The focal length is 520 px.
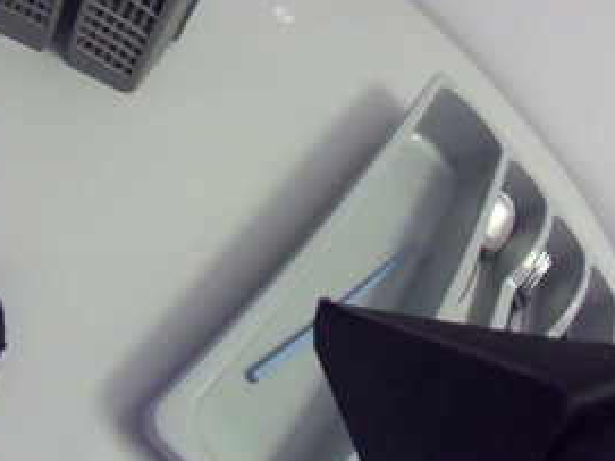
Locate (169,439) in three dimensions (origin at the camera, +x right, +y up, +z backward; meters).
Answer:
(-0.050, -0.083, -0.187)

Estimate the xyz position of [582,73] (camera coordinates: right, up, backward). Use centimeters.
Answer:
(37.1, 18.4, -58.5)

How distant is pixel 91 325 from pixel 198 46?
22.3 centimetres

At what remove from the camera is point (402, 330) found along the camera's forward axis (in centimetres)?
8.5

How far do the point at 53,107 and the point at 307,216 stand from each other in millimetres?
170

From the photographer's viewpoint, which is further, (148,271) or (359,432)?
(148,271)

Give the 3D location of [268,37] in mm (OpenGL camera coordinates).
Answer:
(-27, 158, -405)

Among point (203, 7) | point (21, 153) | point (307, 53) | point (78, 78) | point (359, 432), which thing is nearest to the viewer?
point (359, 432)

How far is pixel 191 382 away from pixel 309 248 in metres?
0.09

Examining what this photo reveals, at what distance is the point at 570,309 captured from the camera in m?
0.39

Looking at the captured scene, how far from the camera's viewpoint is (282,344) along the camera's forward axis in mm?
274

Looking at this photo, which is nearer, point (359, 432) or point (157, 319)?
point (359, 432)

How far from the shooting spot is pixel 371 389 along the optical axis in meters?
0.09

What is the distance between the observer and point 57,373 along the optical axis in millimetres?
202

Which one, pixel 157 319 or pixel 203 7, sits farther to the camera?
pixel 203 7

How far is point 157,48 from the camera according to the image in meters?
0.27

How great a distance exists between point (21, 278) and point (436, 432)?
0.665 feet

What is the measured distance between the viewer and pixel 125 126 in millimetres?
283

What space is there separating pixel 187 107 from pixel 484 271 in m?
0.26

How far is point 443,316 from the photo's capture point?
0.29 m

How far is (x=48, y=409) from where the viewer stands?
193 mm

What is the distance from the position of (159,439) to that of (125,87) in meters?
0.20

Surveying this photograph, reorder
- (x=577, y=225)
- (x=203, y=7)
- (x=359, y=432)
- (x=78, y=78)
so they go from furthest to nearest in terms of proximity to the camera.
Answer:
(x=577, y=225)
(x=203, y=7)
(x=78, y=78)
(x=359, y=432)
